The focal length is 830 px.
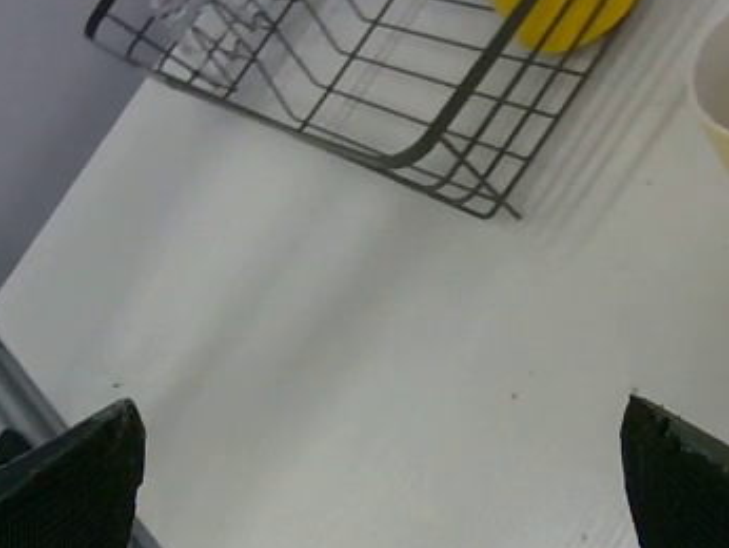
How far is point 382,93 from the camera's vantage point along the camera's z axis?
594mm

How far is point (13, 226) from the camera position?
852 millimetres

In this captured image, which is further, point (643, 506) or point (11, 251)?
point (11, 251)

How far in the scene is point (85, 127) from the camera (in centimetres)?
86.1

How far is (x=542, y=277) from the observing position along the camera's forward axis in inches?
17.89

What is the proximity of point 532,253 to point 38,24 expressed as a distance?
571 millimetres

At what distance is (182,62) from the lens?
754 mm

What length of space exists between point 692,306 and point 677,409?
5.3cm

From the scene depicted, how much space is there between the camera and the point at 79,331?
694mm

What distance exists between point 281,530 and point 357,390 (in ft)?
0.31

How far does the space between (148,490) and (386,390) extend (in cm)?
19.7

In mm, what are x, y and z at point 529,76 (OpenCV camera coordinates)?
(104, -124, 519)

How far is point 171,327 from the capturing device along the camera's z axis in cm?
62.4

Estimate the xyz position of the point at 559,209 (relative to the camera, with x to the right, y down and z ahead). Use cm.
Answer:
(11.1, -3.6, 46.8)

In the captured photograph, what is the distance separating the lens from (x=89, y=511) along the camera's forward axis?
0.12m

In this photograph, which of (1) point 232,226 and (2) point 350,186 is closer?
(2) point 350,186

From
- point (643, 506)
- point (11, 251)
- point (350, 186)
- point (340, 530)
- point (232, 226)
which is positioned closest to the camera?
point (643, 506)

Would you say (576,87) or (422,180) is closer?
(576,87)

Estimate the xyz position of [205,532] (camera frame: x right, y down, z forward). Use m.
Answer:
(-0.101, 0.164, 0.518)

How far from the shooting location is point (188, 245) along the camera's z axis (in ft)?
2.15

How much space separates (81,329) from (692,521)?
0.65m

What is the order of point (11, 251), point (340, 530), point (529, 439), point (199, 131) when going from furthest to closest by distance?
point (11, 251) → point (199, 131) → point (340, 530) → point (529, 439)

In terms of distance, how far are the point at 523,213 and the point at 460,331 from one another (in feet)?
0.26
